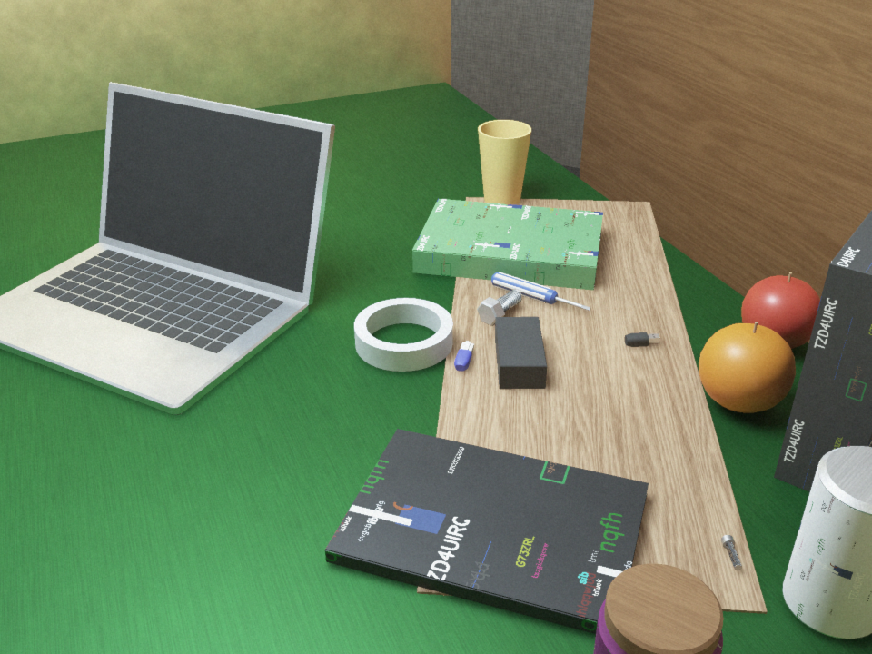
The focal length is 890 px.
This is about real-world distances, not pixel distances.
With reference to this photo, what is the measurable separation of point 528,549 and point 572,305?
0.38 metres

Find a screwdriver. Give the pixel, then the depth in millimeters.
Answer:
(530, 290), 977 millimeters

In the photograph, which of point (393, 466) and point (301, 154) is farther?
point (301, 154)

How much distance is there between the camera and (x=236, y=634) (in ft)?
2.02

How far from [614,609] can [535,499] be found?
207 mm

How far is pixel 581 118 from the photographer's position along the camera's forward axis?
131.82 inches

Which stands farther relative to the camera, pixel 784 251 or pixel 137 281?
pixel 784 251

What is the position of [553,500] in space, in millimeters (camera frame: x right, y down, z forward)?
(93, 137, 702)

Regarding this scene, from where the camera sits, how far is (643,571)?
1.712 feet

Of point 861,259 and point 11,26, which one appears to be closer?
point 861,259

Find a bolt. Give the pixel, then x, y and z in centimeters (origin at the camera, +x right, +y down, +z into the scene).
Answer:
[731,550], at (22.1, 16.7, 66.3)

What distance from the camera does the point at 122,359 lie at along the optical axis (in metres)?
0.88

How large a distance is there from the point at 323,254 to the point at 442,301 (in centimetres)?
18.2

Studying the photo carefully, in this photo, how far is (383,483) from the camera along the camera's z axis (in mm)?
719

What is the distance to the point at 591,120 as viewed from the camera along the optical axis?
1808 mm

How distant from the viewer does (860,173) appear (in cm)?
120.3

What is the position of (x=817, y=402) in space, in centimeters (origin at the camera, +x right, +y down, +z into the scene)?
(29.4, 5.9, 68.7)

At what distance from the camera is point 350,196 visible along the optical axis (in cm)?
122.4

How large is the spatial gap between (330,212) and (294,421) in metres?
0.44
